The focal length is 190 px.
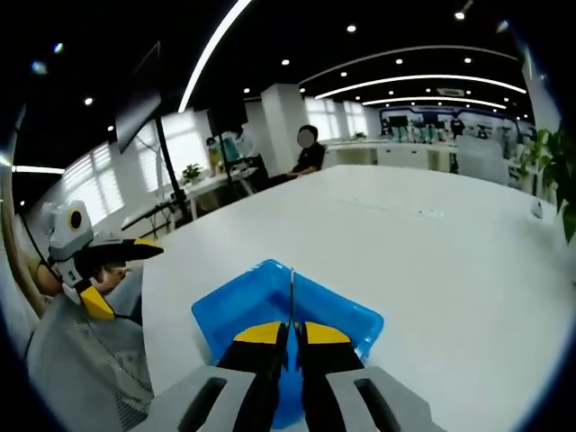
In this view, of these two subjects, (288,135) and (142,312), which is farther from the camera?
(288,135)

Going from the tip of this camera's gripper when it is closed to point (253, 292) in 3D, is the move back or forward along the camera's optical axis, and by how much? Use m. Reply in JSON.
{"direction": "forward", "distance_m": 0.108}

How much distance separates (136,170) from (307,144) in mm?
3563

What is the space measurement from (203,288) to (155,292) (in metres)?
0.128

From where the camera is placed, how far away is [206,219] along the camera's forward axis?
671mm

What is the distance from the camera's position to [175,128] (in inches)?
124.25

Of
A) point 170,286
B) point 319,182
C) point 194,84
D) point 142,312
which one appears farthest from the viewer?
point 194,84

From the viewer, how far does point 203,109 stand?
336.1 cm

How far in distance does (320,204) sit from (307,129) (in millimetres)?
1708

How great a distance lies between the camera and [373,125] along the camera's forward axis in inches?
223.39

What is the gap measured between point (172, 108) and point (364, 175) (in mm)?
4370

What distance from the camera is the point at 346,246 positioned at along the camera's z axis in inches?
13.04

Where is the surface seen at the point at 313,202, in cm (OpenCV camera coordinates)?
(7.1, -8.6, 58.1)

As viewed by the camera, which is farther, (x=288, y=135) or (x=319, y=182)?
(x=288, y=135)

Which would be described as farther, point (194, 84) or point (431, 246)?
point (194, 84)

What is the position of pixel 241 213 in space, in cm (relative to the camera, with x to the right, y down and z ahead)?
(-16.5, -5.4, 62.7)

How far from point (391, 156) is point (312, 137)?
113.5 cm

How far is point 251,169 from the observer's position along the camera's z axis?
219.8 centimetres

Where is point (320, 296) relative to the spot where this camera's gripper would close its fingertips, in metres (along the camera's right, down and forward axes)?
(0.026, 0.004, 0.052)

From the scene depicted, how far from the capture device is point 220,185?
194.0cm

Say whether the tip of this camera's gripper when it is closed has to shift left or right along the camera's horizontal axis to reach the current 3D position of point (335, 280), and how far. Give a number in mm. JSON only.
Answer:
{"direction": "right", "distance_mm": 60}

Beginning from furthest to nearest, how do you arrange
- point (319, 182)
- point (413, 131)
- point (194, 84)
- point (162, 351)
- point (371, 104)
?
point (371, 104) → point (413, 131) → point (194, 84) → point (319, 182) → point (162, 351)

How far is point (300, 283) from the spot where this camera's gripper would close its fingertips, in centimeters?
7.4

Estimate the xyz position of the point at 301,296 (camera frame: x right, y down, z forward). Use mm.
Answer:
(13, 75, 206)

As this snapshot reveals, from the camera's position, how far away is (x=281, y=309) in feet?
0.740

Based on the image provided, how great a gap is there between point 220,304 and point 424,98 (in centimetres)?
645.6

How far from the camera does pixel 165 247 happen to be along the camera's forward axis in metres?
0.509
